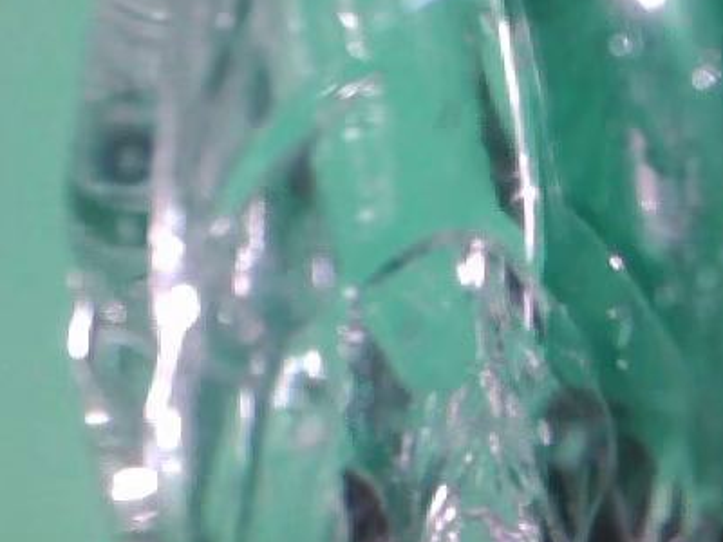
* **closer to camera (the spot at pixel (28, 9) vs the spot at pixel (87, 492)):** the spot at pixel (28, 9)
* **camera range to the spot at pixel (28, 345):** 21.8 centimeters
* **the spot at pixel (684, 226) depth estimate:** 38.3 centimeters
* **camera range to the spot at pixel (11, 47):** 19.9 centimeters
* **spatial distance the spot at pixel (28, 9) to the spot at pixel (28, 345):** 7.7 centimeters
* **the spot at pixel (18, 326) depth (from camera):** 21.5 centimeters
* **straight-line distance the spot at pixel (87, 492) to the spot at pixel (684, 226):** 26.5 centimeters
